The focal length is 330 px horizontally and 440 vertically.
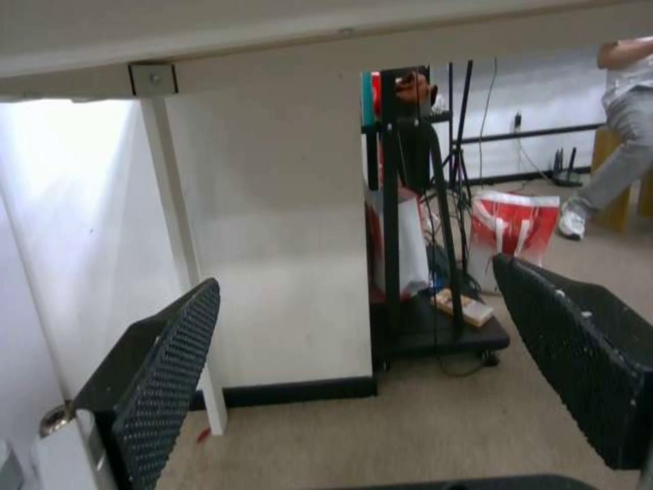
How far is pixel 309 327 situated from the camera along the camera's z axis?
92.3 cm

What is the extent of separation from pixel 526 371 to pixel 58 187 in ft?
4.432

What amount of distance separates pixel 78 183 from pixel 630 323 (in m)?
1.030

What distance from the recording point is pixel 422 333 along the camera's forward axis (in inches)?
41.63

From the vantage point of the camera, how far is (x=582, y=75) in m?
2.638

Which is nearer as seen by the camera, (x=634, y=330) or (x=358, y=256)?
(x=634, y=330)

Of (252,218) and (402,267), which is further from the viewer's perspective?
(402,267)

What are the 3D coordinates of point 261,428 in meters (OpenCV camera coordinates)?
(-0.185, 0.364, 0.911)

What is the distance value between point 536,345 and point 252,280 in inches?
32.72

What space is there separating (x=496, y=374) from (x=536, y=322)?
104.7 centimetres

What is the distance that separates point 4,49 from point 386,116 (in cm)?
79.6

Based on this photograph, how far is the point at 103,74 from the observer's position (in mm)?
529

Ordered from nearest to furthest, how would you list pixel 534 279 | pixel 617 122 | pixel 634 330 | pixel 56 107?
pixel 634 330 < pixel 534 279 < pixel 56 107 < pixel 617 122

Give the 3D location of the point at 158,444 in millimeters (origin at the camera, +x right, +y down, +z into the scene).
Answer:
(-40, 34, 77)

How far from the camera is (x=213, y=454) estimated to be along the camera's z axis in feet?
2.805

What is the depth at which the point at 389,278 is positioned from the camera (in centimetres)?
102.1

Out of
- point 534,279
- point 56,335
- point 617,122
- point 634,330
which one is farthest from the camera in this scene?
point 617,122

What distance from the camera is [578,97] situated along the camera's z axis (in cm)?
268.4

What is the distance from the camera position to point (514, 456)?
0.775 meters

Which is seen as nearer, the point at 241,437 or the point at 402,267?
the point at 241,437

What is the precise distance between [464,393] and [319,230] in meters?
0.549

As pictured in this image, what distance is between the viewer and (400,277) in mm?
1104

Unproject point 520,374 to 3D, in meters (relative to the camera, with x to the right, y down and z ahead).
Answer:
(0.577, 0.277, 0.997)
